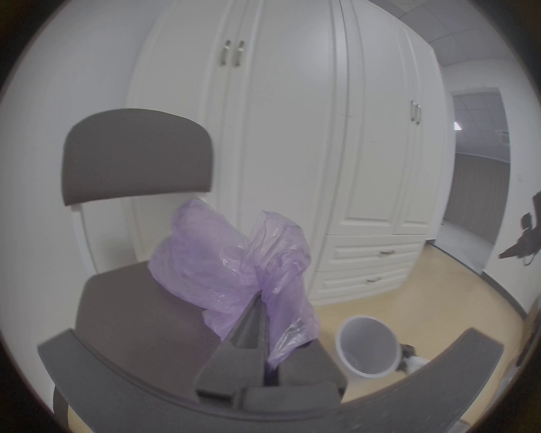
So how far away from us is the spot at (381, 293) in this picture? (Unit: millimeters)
766

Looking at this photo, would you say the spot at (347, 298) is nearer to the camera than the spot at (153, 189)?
No.

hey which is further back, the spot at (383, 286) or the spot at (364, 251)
spot at (383, 286)

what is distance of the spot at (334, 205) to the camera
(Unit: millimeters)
506

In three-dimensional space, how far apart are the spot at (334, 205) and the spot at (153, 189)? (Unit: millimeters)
554

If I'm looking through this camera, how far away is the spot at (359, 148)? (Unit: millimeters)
443

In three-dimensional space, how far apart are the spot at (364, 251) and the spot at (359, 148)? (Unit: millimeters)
447

